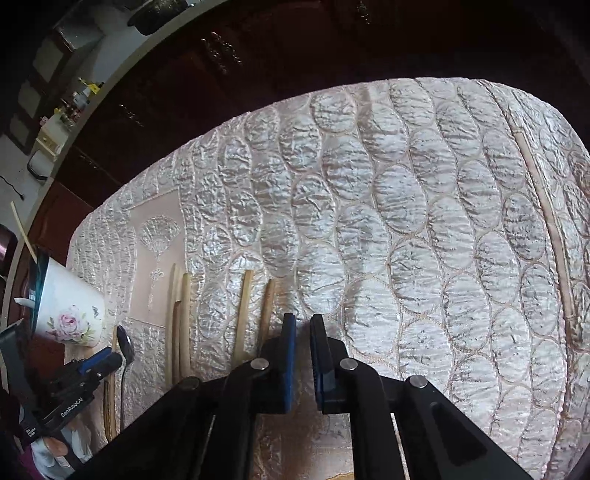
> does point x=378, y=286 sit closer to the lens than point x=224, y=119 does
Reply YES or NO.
YES
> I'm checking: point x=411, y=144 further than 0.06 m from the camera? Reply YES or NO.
YES
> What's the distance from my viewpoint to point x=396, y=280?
~0.122 m
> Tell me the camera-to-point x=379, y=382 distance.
~0.065 m
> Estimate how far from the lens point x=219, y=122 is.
~0.678 m
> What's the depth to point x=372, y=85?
~0.125 m
